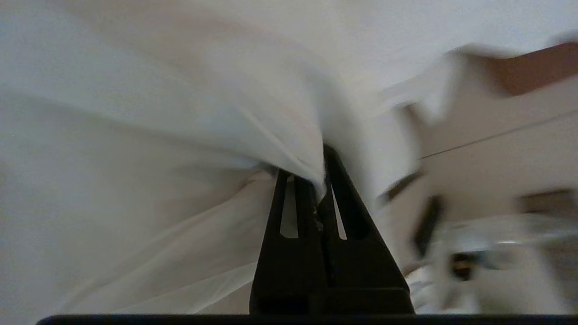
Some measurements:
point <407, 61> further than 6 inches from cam Yep
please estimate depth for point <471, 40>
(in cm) 35.9
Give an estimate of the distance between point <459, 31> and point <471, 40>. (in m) 0.027
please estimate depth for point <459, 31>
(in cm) 34.5
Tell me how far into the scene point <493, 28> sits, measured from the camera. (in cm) 35.4
